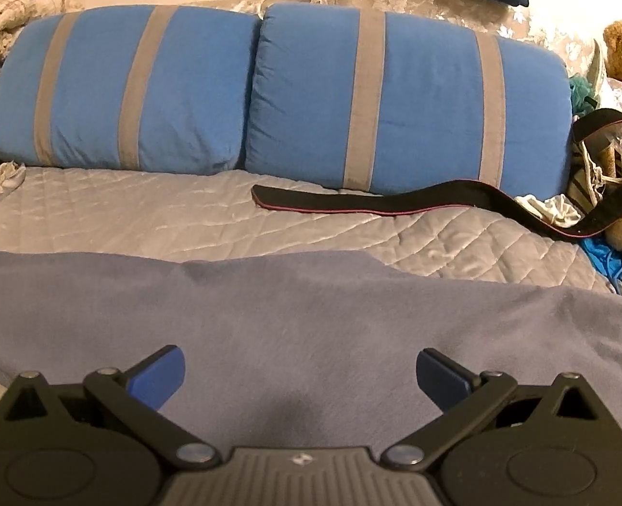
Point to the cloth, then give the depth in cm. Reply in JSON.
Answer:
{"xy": [301, 323], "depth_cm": 26.0}

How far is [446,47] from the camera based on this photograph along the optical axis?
19.54 inches

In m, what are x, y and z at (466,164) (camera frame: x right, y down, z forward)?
(0.251, -0.143, 0.526)

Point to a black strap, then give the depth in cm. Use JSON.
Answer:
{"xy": [398, 201], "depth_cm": 51.4}

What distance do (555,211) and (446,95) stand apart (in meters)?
0.26

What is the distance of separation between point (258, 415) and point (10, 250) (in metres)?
0.38

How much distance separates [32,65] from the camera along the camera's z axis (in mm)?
471

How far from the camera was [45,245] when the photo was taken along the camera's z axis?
1.116ft

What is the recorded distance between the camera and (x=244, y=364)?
22.1 cm

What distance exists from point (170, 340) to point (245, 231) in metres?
0.22

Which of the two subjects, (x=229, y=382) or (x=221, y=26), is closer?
(x=229, y=382)

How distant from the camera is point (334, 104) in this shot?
0.52 meters

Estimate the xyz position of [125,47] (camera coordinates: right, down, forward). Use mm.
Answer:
(-328, -371, 498)

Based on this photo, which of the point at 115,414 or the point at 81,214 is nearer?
the point at 115,414

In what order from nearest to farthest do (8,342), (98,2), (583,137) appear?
(8,342)
(583,137)
(98,2)

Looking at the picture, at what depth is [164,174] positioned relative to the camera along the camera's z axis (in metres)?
0.56

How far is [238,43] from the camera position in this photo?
544mm

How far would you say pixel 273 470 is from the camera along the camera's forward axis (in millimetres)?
51

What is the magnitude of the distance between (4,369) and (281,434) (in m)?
0.20
